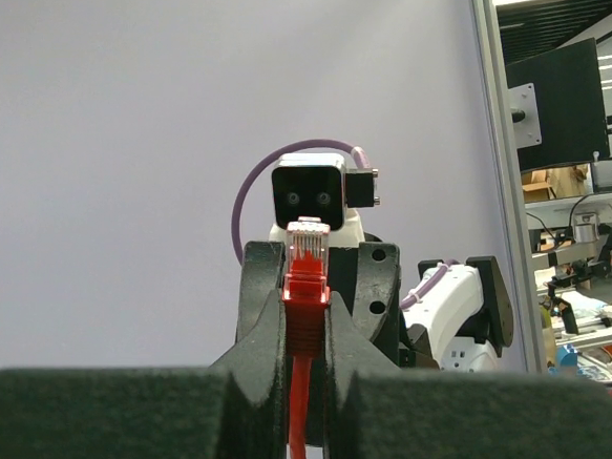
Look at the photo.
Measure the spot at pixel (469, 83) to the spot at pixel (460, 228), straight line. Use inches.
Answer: 9.4 inches.
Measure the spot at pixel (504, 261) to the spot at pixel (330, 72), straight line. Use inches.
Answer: 16.7 inches.
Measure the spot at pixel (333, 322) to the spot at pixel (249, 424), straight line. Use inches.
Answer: 2.6 inches.
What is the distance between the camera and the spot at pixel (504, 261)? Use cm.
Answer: 74.4 centimeters.
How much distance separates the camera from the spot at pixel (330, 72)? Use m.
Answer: 0.738 meters.
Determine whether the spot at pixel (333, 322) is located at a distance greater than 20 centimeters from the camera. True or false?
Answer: False.
